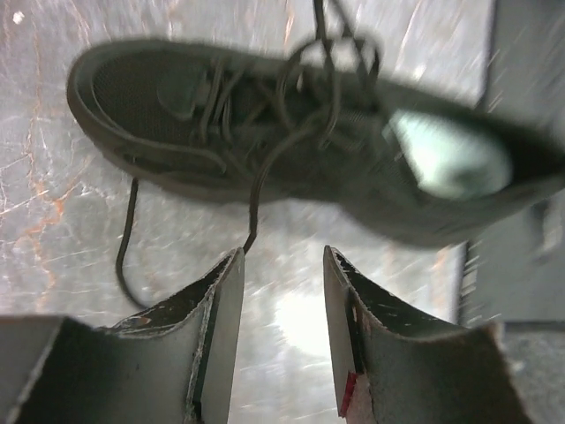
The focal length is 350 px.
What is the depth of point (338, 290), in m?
0.106
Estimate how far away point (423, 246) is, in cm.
25.4
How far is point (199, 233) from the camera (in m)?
0.243
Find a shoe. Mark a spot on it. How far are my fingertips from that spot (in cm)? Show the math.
Where the fingertips would meet: at (283, 256), depth ~ 14.9 cm
Shoe: at (199, 119), depth ~ 17.2 cm
Ahead = object depth - fingertip depth = 17.2 - 14.9 = 2.3 cm
Right of the fingertips ~ -4.2 cm
Down from the fingertips ~ -6.5 cm
Distance = sqrt(ahead**2 + right**2 + down**2) = sqrt(2.3**2 + (-4.2)**2 + (-6.5)**2) = 8.1 cm
